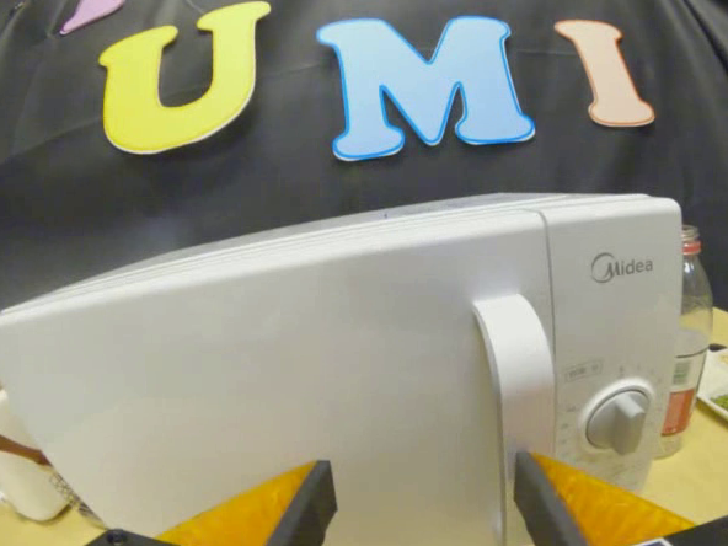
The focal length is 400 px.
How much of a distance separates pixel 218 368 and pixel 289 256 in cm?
6.7

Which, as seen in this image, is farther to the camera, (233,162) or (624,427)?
(233,162)

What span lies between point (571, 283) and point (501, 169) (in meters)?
0.523

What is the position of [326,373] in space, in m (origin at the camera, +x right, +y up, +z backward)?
(-0.017, -0.049, -0.165)

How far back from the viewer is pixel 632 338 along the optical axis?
16.0cm

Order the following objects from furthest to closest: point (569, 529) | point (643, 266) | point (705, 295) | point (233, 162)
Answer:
point (233, 162) → point (705, 295) → point (643, 266) → point (569, 529)

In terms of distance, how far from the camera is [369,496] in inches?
7.11

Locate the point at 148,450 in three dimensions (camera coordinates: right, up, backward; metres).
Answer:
(-0.127, -0.110, -0.177)

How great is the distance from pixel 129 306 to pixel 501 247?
16.9 cm

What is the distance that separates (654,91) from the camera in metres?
0.586

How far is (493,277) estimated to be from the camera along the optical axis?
0.154m

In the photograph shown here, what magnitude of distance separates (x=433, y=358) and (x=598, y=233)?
0.096 metres

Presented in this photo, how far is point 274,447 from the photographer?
17.3cm

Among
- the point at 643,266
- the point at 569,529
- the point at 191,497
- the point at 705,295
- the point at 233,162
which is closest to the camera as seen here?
the point at 569,529

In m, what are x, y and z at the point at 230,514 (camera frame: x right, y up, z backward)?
(-0.046, -0.086, -0.099)

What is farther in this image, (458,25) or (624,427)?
(458,25)

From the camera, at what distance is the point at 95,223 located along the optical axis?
1.851ft

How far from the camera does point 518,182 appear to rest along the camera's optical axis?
61.6 cm

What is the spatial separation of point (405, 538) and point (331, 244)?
20.4 cm

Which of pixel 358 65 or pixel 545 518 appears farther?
pixel 358 65

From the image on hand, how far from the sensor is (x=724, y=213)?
0.565m

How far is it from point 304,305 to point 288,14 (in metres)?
0.710

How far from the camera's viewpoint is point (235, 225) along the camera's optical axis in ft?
1.962
